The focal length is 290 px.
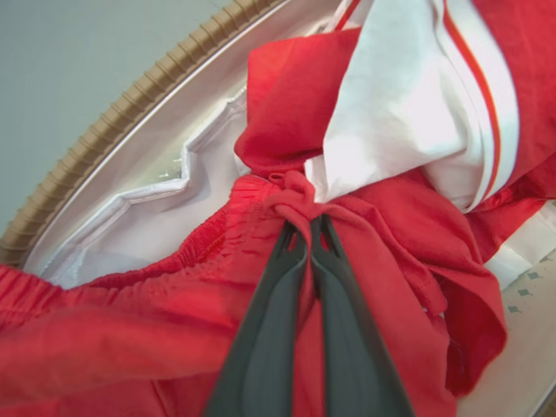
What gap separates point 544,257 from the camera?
6.75 inches

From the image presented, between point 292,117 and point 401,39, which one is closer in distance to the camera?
point 401,39

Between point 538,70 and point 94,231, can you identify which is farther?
point 94,231

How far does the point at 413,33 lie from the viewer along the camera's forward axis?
0.105 metres

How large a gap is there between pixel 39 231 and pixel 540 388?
0.249m

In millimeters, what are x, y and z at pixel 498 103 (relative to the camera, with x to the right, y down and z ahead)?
(101, -48, 118)

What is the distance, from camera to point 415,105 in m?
0.121

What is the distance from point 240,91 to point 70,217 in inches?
4.07

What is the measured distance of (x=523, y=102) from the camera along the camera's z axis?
4.62 inches

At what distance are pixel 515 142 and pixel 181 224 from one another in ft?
0.622

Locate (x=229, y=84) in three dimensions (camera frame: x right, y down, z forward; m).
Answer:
(-0.026, -0.066, 0.150)

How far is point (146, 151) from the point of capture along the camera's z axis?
0.146 meters

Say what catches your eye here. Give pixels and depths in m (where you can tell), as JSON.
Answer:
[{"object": "white cloth", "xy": [160, 197], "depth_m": 0.159}, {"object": "basket", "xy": [120, 116]}, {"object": "plain red garment", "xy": [102, 325]}]

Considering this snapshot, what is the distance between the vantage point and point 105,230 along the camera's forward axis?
5.94 inches

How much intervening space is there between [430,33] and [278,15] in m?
0.072

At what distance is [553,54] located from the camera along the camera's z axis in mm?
105

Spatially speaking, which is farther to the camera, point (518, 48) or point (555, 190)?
point (555, 190)

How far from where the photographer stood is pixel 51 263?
0.136 metres
